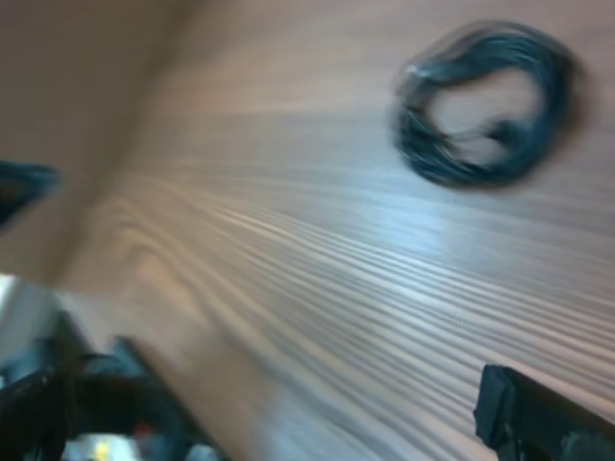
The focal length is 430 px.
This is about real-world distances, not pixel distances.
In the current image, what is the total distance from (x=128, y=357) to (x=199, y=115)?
38.1cm

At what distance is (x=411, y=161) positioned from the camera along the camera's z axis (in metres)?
0.36

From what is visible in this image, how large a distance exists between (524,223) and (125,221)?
653 mm

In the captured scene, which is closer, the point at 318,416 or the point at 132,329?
the point at 318,416

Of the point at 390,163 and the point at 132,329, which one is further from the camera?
the point at 132,329

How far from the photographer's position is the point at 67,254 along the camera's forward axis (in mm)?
912

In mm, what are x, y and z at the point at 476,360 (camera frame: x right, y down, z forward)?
(105, 82, 275)

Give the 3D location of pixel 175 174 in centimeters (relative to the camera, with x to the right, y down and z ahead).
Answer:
(-20.9, -8.8, 66.3)

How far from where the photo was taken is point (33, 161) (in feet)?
2.74

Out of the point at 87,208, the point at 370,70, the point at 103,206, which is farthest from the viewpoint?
the point at 87,208

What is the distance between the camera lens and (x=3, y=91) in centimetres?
78.2

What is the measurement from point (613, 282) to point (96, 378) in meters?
0.45

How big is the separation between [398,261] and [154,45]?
33.14 inches

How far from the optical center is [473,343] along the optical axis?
0.28m

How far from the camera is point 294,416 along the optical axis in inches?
13.98

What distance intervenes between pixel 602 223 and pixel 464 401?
0.436ft

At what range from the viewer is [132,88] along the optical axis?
0.92 m

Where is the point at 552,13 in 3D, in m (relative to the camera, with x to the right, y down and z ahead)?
(0.178, -0.158, 0.318)

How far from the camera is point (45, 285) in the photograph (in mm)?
900

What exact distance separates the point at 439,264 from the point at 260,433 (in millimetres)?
215

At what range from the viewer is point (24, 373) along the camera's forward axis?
14.20 inches

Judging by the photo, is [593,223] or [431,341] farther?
[431,341]

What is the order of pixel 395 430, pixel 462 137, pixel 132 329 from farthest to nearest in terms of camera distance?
pixel 132 329
pixel 462 137
pixel 395 430
